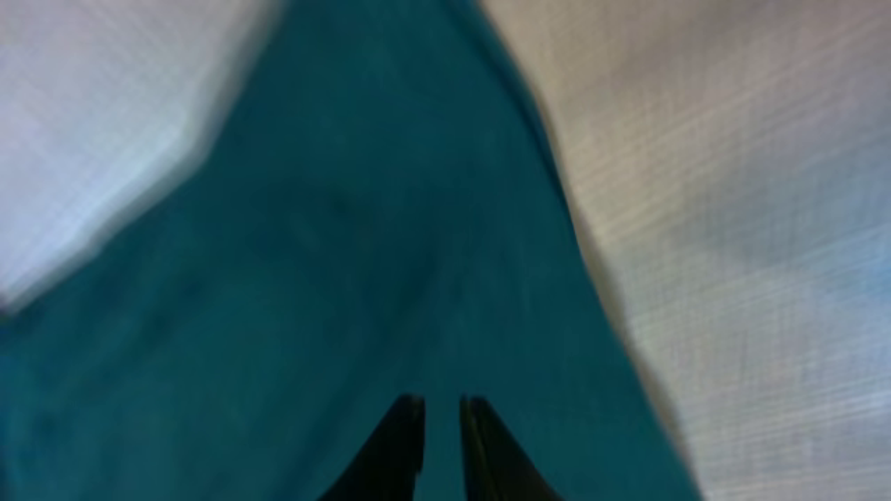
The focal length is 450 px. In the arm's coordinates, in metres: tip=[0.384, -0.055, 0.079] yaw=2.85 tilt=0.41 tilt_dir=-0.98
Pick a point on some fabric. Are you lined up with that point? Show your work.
Fabric: pixel (351, 272)
Where the gripper would land: (515, 299)
Offset right in the image ≈ -0.074 m
Offset up in the image ≈ 0.006 m
Image right, in the arm's axes = (cos(yaw), sin(yaw)) = (cos(2.85), sin(2.85)) = (-0.958, 0.287)
Image up, in the arm's axes = (-sin(yaw), cos(yaw)) = (-0.287, -0.958)
Move = offset right × image right + offset up × image up = -0.074 × (-0.958, 0.287) + 0.006 × (-0.287, -0.958) = (0.069, -0.027) m
New position = tip + move = (0.384, -0.055) + (0.069, -0.027) = (0.453, -0.082) m
Distance to move = √(0.069² + (-0.027)²) = 0.074 m
Lined up (within 0.02 m)? 0.074 ≥ 0.02, so no
